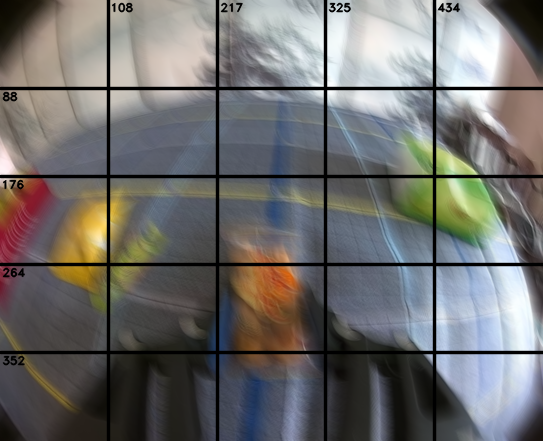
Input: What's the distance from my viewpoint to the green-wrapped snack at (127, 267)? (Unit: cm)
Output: about 12.0 cm
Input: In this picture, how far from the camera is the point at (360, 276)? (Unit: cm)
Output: about 13.6 cm
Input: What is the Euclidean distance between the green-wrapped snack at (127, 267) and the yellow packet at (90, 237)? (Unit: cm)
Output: about 5.6 cm
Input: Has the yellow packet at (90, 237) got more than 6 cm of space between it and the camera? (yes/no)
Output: yes
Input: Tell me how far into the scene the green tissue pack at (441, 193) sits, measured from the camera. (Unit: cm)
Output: about 14.5 cm
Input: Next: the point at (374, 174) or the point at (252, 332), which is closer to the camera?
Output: the point at (252, 332)
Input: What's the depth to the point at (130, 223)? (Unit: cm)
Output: about 16.1 cm
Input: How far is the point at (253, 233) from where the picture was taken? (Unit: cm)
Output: about 13.1 cm
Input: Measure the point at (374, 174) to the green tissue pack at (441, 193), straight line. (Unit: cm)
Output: about 8.9 cm
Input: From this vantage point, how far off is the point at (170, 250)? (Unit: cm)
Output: about 14.6 cm
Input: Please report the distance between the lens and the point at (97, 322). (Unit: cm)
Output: about 10.4 cm
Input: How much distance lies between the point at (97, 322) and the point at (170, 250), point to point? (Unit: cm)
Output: about 8.4 cm
